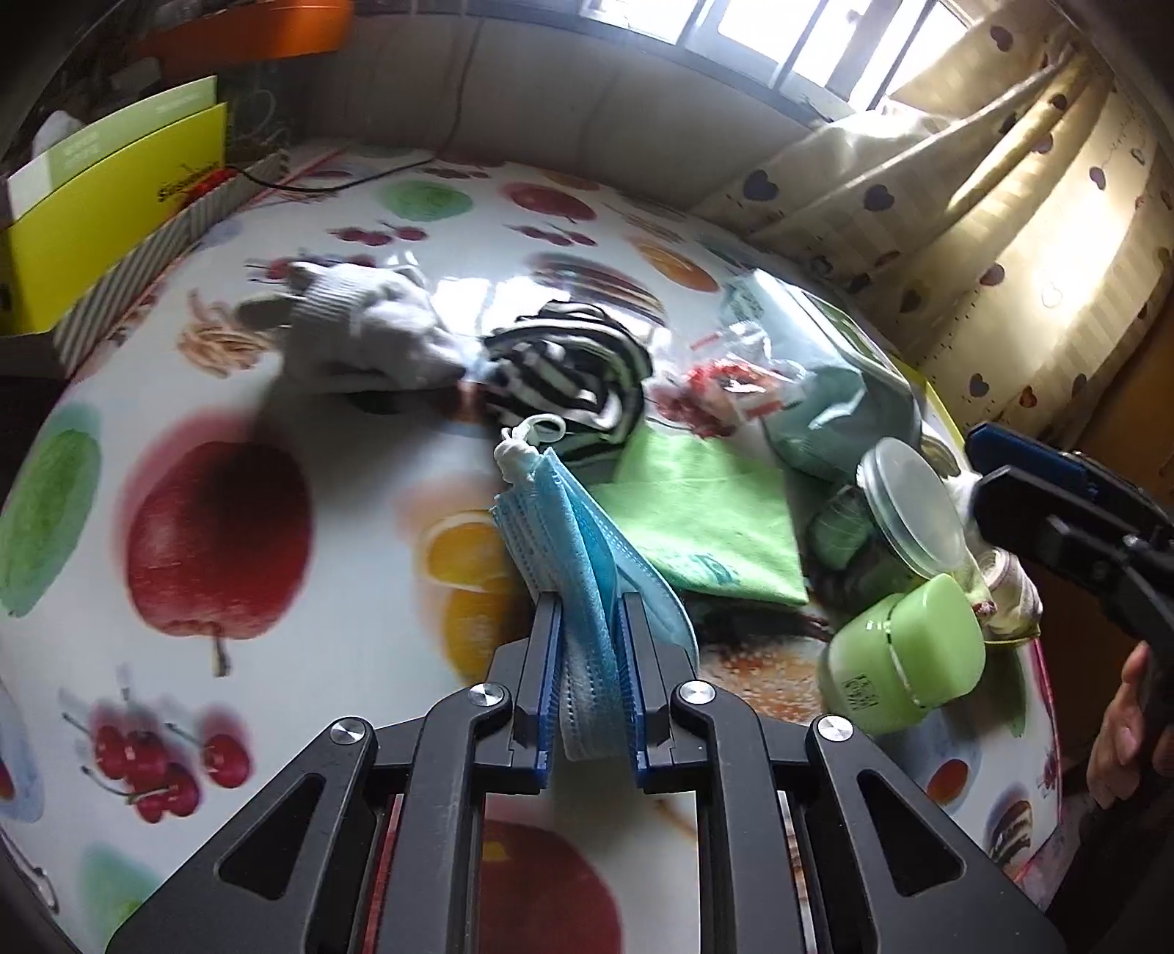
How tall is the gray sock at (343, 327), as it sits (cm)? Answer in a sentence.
Its top is 4.6 centimetres up.
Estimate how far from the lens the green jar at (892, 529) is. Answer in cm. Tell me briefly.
14.9 centimetres from the camera.
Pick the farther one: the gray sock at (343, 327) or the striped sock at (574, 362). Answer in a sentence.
My answer is the striped sock.
